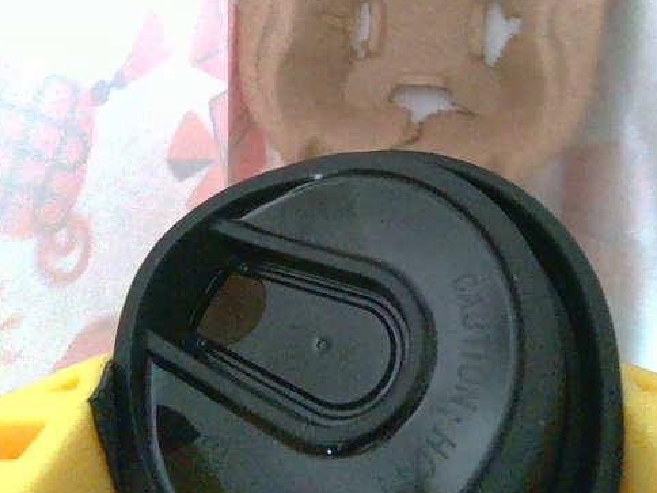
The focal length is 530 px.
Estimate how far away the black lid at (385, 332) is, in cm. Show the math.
Actual size ≈ 8.0 cm
Edges: (118, 332), (612, 332)
Size in the image = 612 − 118 = 494 px
Depth = focal length × actual size / size in the image = 530 × 8.0 / 494 = 8.6 cm
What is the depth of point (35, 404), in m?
0.074
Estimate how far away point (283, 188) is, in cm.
10.0
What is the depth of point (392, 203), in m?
0.091
